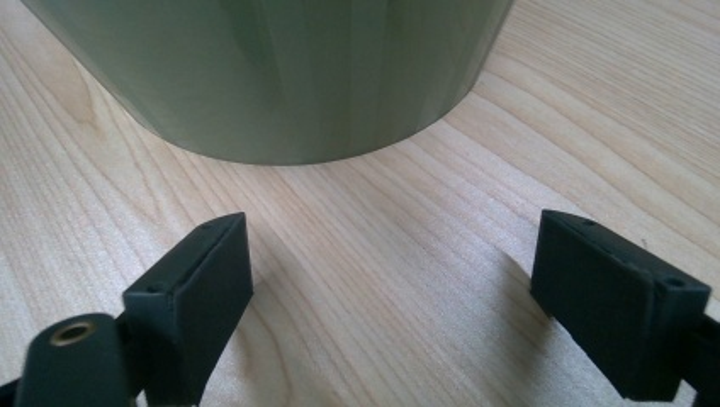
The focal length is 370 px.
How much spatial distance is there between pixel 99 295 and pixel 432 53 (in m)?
0.110

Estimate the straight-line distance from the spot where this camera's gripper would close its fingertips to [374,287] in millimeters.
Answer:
20

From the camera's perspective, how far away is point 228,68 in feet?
0.276

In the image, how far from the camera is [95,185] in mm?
118

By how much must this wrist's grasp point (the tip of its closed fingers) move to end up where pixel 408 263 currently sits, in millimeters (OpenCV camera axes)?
(5, 11, -8)

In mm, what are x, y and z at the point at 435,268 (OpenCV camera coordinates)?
(21, 18, 104)

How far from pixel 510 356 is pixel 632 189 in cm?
6.9

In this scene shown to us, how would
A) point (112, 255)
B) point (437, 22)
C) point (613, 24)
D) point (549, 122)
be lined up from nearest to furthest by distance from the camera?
point (437, 22)
point (112, 255)
point (549, 122)
point (613, 24)

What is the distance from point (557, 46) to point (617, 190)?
6.9 cm

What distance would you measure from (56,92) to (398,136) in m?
0.129

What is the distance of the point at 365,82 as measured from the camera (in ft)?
0.310

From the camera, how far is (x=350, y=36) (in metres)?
0.080

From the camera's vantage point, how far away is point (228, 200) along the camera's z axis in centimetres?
11.5

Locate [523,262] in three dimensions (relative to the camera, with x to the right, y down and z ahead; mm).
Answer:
(47, 17, 105)

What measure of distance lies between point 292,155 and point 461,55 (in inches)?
2.27

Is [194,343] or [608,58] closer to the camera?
[194,343]

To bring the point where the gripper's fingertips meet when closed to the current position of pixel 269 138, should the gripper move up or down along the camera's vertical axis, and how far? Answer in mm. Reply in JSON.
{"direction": "up", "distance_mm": 26}

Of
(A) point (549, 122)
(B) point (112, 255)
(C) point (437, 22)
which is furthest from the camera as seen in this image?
(A) point (549, 122)

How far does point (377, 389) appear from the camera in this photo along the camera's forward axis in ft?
0.292

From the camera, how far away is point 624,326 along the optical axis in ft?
0.207

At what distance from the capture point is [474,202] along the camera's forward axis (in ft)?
0.375

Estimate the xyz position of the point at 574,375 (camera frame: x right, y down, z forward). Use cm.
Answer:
(5.3, 4.2, 9.0)

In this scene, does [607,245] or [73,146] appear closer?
[607,245]

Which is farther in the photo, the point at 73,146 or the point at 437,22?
the point at 73,146

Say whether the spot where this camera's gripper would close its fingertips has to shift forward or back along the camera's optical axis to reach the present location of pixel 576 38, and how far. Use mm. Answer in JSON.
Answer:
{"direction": "forward", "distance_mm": 40}

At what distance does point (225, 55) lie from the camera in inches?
3.18

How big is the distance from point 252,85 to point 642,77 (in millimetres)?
146
